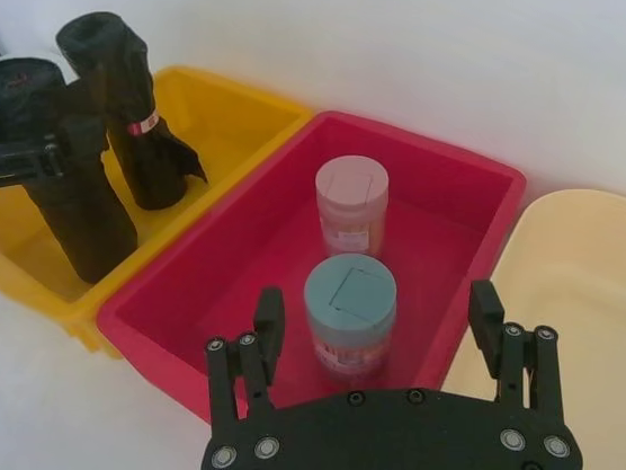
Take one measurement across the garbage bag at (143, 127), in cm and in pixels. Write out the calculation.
Physical span ≈ 16.0 cm
Endpoints: (87, 14), (179, 199)
Span in pixels = √((179 − 87)² + (199 − 14)²) = 207 px
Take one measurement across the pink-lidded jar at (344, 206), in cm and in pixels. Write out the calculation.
Physical span ≈ 4.6 cm
Endpoints: (318, 206), (386, 206)
Span in pixels = 386 − 318 = 68 px
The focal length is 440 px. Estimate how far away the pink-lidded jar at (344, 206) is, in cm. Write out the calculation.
Depth = focal length × physical span / span in pixels = 440 × 4.6 / 68 = 29.8 cm
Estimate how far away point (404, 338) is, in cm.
30.1
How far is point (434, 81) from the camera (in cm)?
32.3
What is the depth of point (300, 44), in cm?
37.0
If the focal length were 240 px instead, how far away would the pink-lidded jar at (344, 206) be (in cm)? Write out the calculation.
Depth = focal length × physical span / span in pixels = 240 × 4.6 / 68 = 16.2 cm
